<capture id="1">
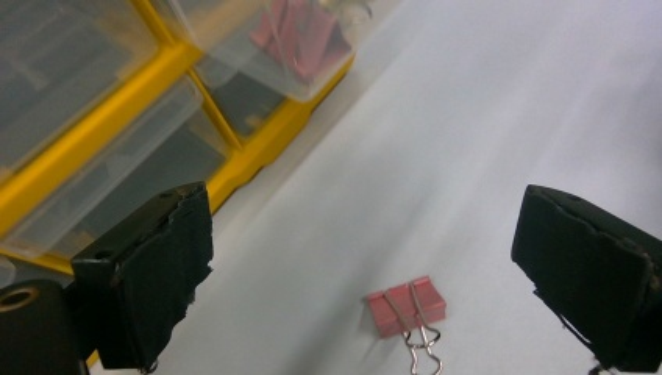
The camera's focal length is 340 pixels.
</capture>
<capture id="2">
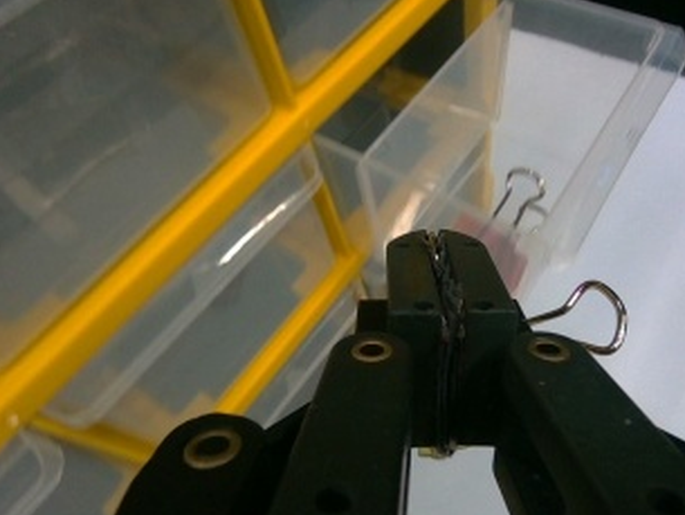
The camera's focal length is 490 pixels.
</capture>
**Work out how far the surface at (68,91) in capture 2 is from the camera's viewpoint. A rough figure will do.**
12 centimeters

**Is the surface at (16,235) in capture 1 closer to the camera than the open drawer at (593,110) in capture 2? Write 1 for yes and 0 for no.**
1

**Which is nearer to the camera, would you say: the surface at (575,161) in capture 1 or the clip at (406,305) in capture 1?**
the clip at (406,305) in capture 1

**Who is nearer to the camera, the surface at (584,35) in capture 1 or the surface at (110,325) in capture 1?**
the surface at (110,325) in capture 1

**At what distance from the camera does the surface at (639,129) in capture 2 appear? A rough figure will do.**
17 centimeters

